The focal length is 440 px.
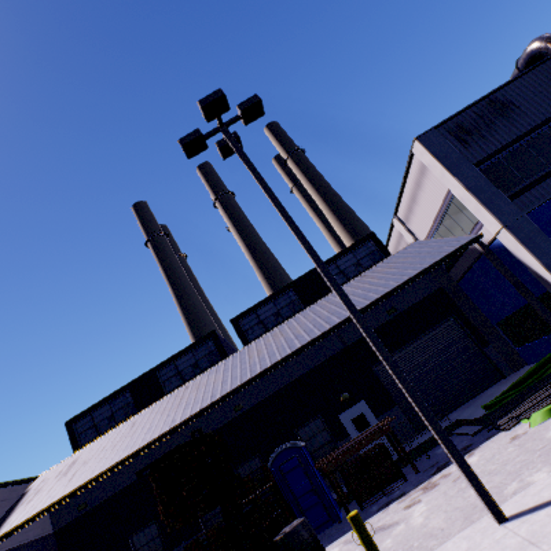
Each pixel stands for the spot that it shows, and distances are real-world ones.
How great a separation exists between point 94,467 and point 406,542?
44.8 ft

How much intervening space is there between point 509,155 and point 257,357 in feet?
45.3

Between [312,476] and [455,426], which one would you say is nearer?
[312,476]

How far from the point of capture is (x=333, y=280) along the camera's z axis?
953 cm

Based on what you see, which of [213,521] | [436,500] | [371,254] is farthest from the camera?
[371,254]

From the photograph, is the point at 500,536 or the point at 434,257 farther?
the point at 434,257

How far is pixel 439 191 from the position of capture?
2049 centimetres

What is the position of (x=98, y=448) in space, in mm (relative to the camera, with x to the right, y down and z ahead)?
(-8764, 8249, 22210)

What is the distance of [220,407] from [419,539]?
1507 cm

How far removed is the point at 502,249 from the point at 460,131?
17.2ft

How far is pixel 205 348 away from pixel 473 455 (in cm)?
1729

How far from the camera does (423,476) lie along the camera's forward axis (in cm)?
1595

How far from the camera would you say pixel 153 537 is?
22981 millimetres

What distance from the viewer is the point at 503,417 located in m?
15.6

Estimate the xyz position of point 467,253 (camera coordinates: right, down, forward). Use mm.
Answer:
(8961, -1240, 21822)

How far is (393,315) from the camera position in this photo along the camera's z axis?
24.5 m

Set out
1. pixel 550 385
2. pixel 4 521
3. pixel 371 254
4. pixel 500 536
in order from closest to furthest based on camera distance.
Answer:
pixel 500 536 < pixel 550 385 < pixel 4 521 < pixel 371 254

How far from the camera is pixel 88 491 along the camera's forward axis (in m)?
23.7

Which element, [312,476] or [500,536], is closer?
[500,536]

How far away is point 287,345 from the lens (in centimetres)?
1985

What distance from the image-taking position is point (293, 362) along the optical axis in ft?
80.1

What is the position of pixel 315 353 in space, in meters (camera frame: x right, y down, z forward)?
(1.95, 3.91, 24.39)

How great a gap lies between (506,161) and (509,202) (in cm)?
211
